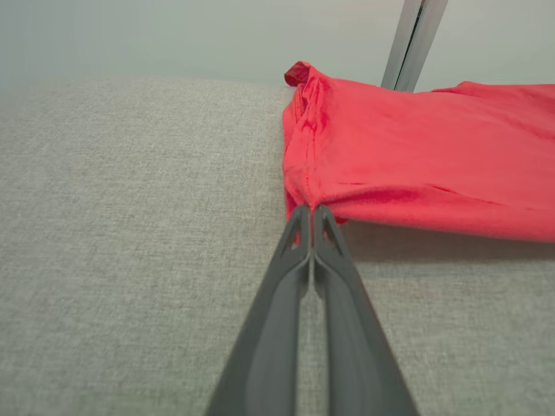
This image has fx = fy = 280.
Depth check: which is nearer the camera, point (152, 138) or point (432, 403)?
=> point (432, 403)
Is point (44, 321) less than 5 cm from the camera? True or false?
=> False.
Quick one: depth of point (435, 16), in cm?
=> 46.5
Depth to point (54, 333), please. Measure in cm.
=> 11.8
